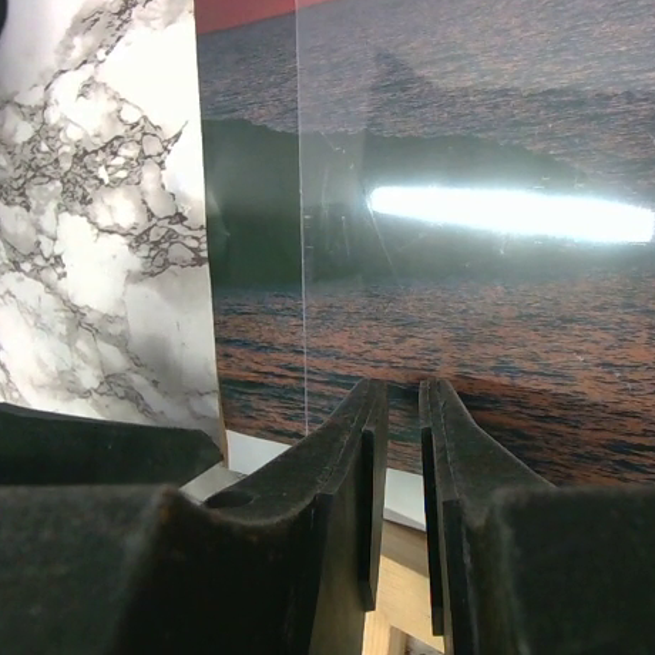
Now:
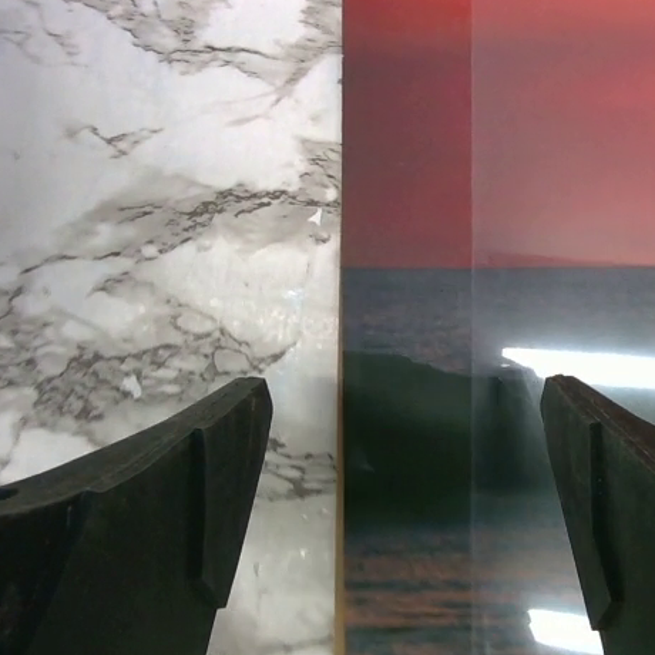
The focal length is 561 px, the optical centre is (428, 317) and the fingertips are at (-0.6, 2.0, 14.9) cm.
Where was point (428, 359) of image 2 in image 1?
[264, 120]
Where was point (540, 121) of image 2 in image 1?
out of view
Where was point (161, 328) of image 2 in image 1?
[113, 121]
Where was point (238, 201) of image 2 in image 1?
out of view
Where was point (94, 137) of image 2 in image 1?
out of view
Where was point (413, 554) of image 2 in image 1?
[261, 317]
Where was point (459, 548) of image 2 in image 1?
[295, 315]
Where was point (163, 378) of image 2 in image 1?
[117, 165]
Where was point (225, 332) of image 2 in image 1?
[146, 119]
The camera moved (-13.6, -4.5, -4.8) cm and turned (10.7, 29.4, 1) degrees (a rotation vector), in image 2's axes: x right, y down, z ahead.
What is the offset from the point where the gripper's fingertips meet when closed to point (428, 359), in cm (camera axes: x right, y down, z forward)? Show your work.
In image 1: (264, 120)
Lens distortion: small
Without the rotation = (264, 120) rotated by (-10.7, -29.4, -1) degrees = (-127, 192)
Disparity in x = -127 - 428 = -555 px
Pixels from centre = -127 - 428 = -555 px
Depth = (focal length * move right - pixels from centre * move ahead) / disparity = (561 * (-13.6) - (-555) * (-4.8)) / (-555) = (-7629.6 - 2664) / (-555) = -10293.6 / (-555) = 18.5 cm
Right of the camera = (x - centre x) * depth / focal length = (428 - 428) * 18.5 / 561 = 0.0 cm
Down from the camera = (y - centre y) * depth / focal length = (359 - 317) * 18.5 / 561 = 1.4 cm
Offset = (right, down, depth) - fingertips = (0.0, 1.4, 18.5) - (-0.6, 2.0, 14.9) = (0.6, -0.6, 3.6) cm
Between the fingers? no
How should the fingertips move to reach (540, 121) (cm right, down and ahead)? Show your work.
In image 1: out of view, so can't triangulate
Depth ≈ 18.9 cm
Right of the camera = (x - centre x) * depth / focal length = (540 - 428) * 18.9 / 561 = 3.8 cm
Down from the camera = (y - centre y) * depth / focal length = (121 - 317) * 18.9 / 561 = -6.6 cm
Offset = (right, down, depth) - fingertips = (3.8, -6.6, 18.9) - (-0.6, 2.0, 14.9) = (4.4, -8.6, 4.0) cm
Between the fingers? no
